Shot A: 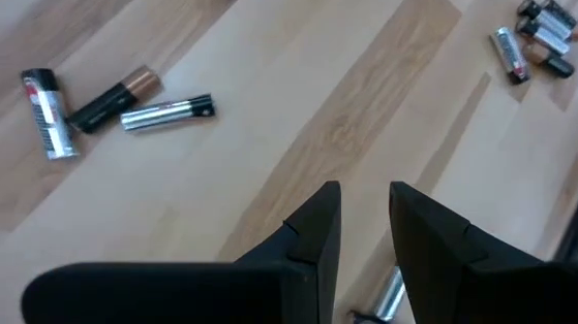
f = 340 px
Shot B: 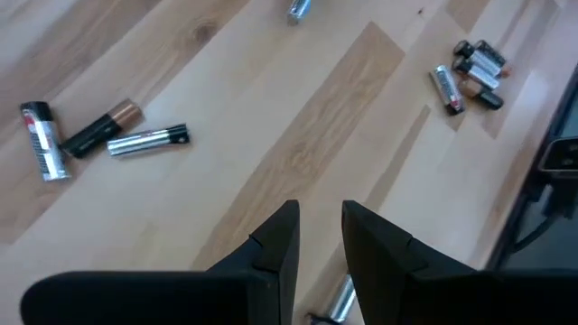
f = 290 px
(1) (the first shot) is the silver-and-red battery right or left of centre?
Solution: left
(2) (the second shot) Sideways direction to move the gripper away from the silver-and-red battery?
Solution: right
